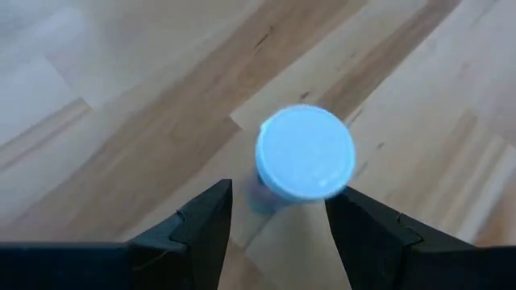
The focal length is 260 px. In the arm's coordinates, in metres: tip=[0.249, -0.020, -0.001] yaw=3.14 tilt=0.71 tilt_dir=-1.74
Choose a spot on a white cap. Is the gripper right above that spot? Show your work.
White cap: pixel (305, 153)
Going straight down, the gripper lands at: (283, 192)
Offset right in the image: about -0.004 m
Offset up in the image: about 0.002 m
Image right, in the arm's axes = (cos(yaw), sin(yaw)) = (cos(3.14), sin(3.14)) = (-1.000, 0.002)
Image up, in the arm's axes = (-sin(yaw), cos(yaw)) = (-0.002, -1.000)
Move = offset right * image right + offset up * image up = -0.004 * (-1.000, 0.002) + 0.002 * (-0.002, -1.000) = (0.004, -0.002) m
New position = tip + move = (0.249, -0.020) + (0.004, -0.002) = (0.253, -0.022) m
Distance to move = sqrt(0.004^2 + (-0.002)^2) = 0.004 m
Lined up (within 0.02 m)? 0.004 < 0.02, so yes
